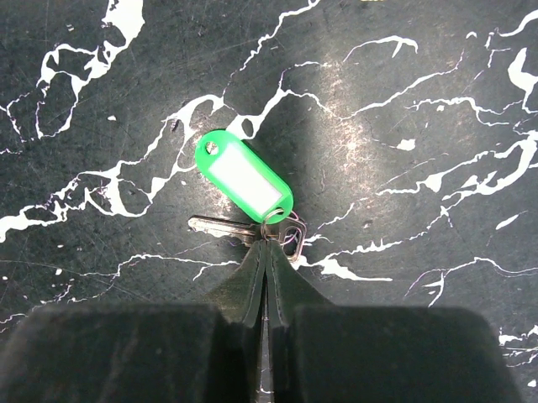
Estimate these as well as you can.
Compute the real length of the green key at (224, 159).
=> about 2 in
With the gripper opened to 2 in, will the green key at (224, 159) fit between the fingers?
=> yes
